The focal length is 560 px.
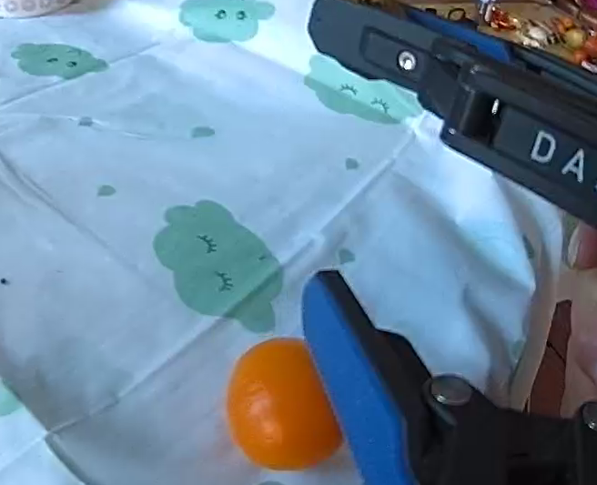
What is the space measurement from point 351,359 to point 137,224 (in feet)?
0.464

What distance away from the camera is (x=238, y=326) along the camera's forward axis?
7.57 inches

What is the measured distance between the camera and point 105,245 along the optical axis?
0.669ft

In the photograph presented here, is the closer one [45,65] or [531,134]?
[531,134]

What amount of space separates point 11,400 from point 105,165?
12.7 centimetres

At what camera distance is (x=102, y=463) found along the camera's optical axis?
14.1cm

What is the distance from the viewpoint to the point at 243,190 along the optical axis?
247mm

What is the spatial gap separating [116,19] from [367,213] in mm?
236

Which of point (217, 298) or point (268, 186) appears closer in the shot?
point (217, 298)

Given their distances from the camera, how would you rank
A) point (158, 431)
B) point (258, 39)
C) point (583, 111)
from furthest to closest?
point (258, 39) → point (158, 431) → point (583, 111)

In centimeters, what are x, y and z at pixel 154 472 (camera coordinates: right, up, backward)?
(-3.6, -6.6, -14.5)

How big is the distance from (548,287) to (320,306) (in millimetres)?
173

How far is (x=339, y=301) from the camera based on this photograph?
11.1 cm

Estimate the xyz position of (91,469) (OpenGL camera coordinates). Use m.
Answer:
(-0.052, -0.065, -0.138)

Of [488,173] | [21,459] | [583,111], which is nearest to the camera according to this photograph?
[583,111]

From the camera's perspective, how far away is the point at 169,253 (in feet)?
0.687

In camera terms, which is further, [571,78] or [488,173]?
[488,173]

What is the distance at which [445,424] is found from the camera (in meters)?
0.080

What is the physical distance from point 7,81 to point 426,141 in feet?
0.780

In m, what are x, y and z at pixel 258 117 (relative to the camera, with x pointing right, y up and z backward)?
(-0.021, 0.066, -0.291)

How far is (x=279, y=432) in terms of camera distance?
14.0 cm

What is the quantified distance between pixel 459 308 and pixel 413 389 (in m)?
0.141

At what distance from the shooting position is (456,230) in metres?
0.257
